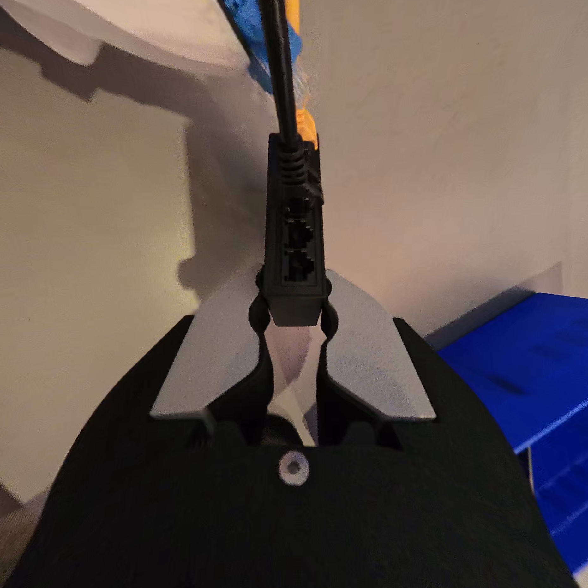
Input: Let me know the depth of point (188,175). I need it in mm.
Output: Point (188,175) lies at roughly 155mm from the camera.
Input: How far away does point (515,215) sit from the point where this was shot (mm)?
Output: The z-distance from the camera to point (515,215) is 234mm.
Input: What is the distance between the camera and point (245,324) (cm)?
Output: From the viewpoint of this photo, point (245,324) is 8.9cm away.
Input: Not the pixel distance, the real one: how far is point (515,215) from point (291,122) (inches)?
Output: Measured point to point, point (515,215) and point (291,122) are 10.4in apart.
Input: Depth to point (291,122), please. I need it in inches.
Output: Point (291,122) appears at a camera distance of 2.9in.
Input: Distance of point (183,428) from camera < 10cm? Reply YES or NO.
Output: YES.
